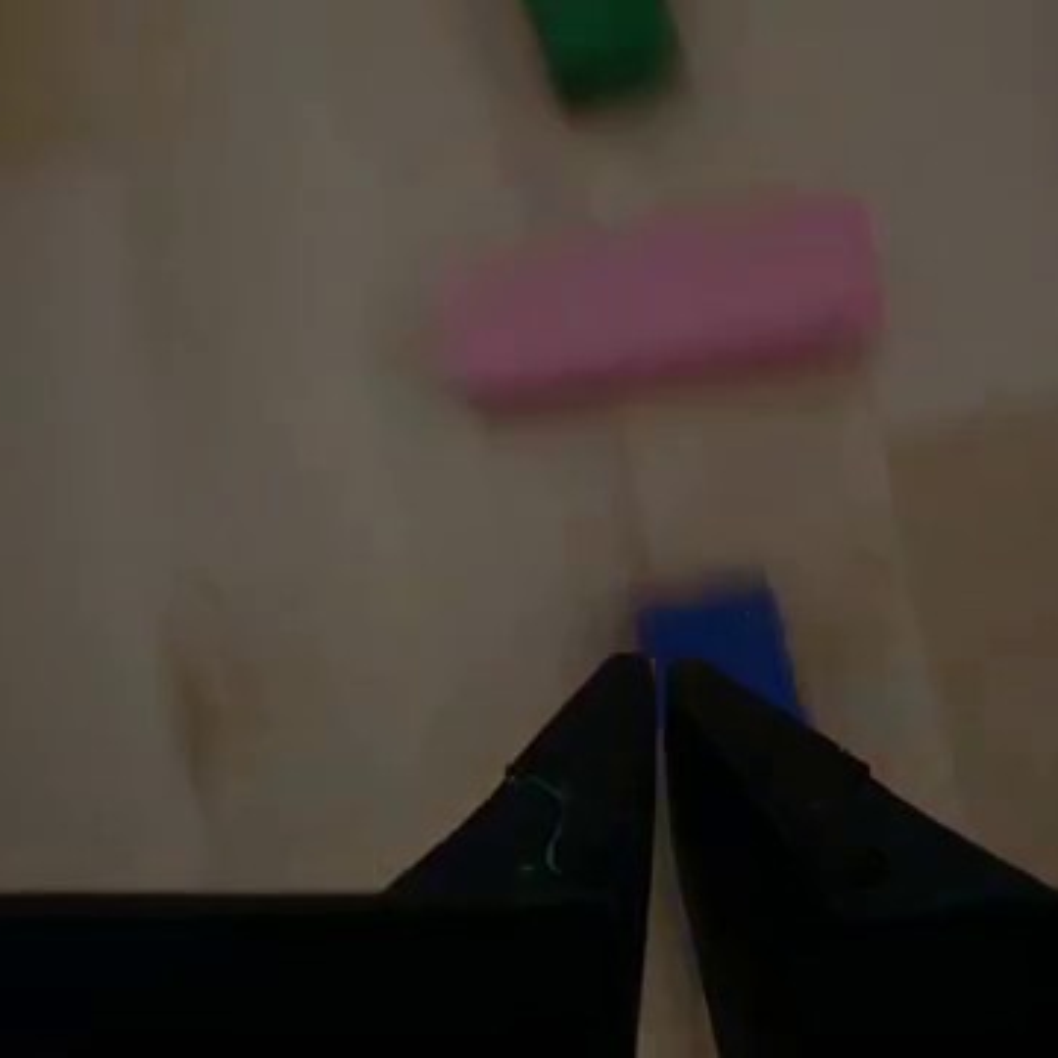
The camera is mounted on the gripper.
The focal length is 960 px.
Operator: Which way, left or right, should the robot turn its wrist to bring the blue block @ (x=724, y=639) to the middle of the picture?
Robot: right
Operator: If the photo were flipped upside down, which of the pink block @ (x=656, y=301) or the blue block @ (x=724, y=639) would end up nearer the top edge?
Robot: the blue block
